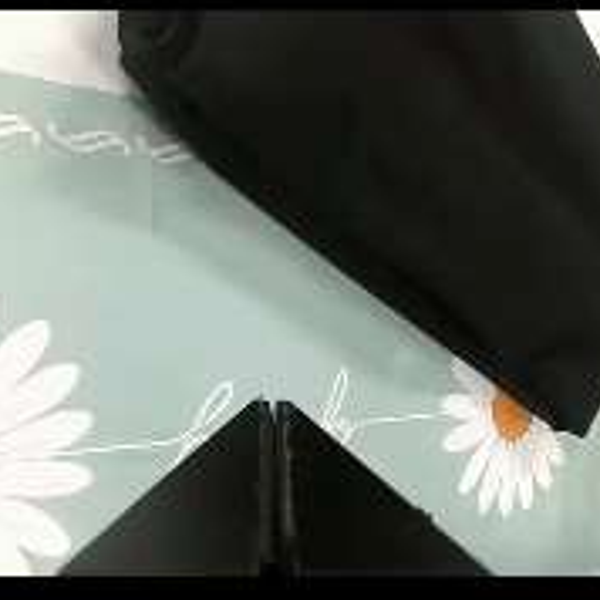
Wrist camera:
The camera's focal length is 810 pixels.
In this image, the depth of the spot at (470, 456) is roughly 0.435 m.
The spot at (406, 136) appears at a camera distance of 0.376 m.
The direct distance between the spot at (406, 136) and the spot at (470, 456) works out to 0.176 m.
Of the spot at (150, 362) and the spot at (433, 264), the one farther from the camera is the spot at (433, 264).
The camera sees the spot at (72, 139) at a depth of 0.293 m.
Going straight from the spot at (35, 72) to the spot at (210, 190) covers 0.081 m.
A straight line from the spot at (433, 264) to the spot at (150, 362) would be 0.159 m long.
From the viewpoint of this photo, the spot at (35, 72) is 0.283 m away.
